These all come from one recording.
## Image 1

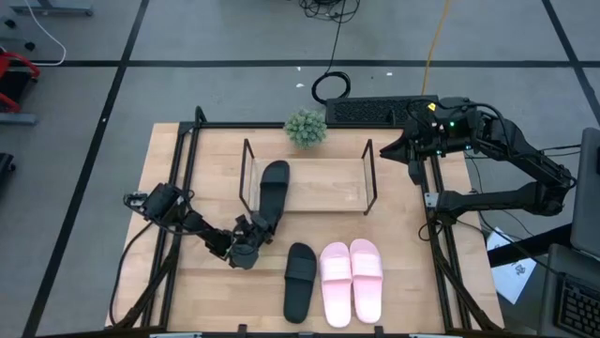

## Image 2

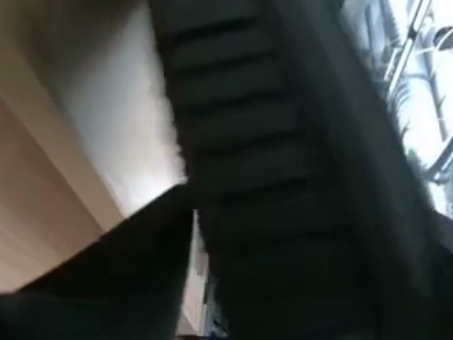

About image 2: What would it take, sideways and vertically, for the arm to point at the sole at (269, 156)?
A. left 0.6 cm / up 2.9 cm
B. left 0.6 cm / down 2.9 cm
A
